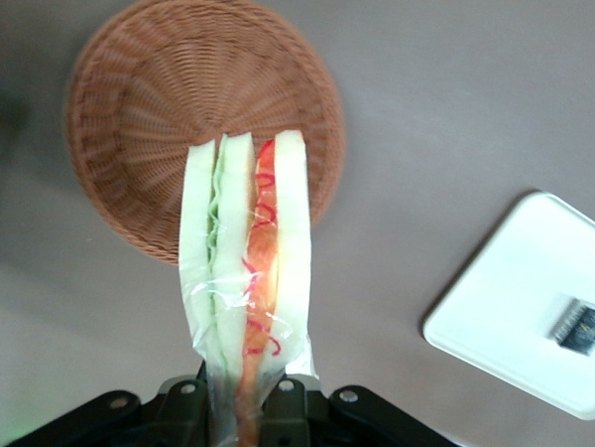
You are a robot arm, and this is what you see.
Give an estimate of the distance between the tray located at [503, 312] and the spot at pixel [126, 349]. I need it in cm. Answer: 55.8
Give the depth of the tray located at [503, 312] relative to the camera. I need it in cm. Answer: 56.5
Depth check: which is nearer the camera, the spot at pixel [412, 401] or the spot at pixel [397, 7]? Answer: spot at pixel [397, 7]
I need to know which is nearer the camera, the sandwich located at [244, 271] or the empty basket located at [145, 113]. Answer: sandwich
